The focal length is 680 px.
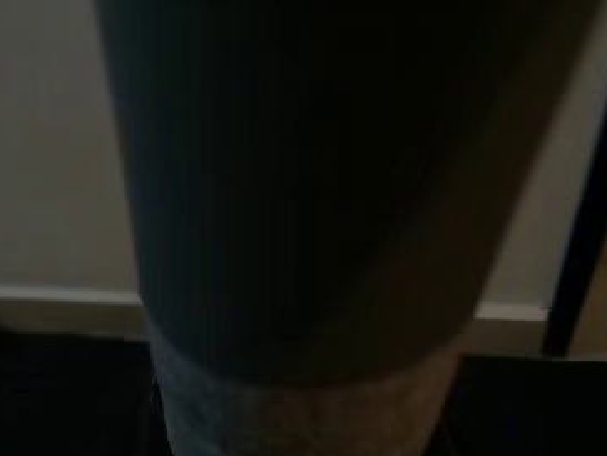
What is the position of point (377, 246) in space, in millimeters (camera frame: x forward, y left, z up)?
(51, -5, -1)

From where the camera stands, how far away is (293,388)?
0.059 m

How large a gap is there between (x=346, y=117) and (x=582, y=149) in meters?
0.702

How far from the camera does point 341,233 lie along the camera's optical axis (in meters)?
0.050

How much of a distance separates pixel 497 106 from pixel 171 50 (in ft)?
0.073

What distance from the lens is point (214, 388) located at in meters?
0.059

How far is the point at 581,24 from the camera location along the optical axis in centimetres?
4.9

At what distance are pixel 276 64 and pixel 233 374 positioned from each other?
28 millimetres

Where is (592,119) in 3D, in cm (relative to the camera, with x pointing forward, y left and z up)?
(66.5, -26.5, 9.9)

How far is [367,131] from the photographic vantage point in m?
0.046

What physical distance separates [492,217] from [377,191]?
11 mm

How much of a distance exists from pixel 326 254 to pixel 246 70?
0.015 metres

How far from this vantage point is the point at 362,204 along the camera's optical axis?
0.049m

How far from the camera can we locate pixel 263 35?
4.4 centimetres

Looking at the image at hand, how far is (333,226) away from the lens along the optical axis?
0.050 meters

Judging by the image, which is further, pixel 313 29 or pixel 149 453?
pixel 149 453

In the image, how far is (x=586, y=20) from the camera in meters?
0.049

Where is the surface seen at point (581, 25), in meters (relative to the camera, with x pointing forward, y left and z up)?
(0.049, -0.018, 0.013)

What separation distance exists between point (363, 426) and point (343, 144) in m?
0.027
